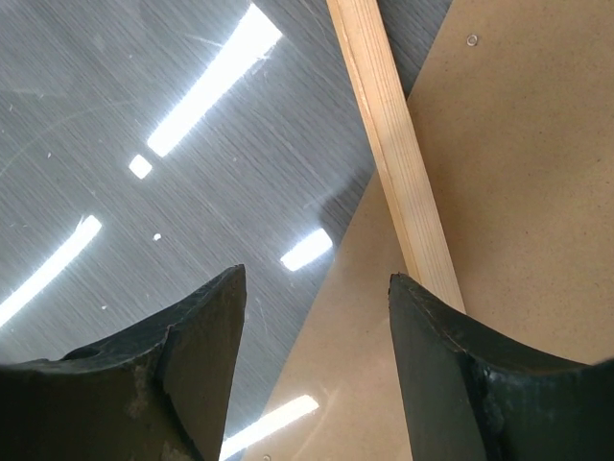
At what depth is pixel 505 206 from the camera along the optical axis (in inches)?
7.21

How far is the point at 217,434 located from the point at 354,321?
0.113m

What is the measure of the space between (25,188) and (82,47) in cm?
9.3

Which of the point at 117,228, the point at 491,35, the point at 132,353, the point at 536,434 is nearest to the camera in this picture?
the point at 536,434

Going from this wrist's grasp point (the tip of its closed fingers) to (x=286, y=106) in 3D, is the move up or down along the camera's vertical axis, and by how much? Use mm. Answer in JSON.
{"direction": "up", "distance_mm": 78}

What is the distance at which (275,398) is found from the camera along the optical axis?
23.7 centimetres

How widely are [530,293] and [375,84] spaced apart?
0.118 metres

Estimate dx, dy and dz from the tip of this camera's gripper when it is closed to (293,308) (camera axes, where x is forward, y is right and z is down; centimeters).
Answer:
(7.5, -1.0, 2.5)

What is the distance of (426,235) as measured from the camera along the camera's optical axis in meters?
0.179

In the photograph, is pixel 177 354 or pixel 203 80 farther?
pixel 203 80

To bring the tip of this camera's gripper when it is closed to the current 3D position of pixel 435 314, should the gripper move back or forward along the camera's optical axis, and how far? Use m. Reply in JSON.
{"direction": "back", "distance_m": 0.051}

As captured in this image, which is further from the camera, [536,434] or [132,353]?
[132,353]

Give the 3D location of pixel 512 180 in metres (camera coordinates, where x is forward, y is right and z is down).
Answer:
(0.180, 0.091, -0.022)

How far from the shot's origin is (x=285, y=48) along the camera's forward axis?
19.7 cm

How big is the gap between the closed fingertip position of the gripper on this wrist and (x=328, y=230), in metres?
0.064

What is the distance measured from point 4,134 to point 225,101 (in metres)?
0.145

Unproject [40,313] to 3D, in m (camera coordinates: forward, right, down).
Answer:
(0.272, -0.172, 0.054)

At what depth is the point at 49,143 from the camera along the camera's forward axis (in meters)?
0.244

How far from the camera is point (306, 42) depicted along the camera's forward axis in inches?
7.65

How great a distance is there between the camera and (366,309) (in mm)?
212

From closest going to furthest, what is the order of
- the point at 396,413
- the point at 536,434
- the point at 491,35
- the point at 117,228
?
the point at 536,434
the point at 491,35
the point at 396,413
the point at 117,228

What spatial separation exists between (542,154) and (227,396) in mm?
158

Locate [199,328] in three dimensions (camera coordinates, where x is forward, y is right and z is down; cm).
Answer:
(9.6, -2.5, 2.3)

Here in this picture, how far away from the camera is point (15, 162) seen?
0.253m

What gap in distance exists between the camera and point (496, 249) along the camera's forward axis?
188mm

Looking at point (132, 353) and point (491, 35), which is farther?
point (491, 35)

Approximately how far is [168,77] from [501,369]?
0.692 ft
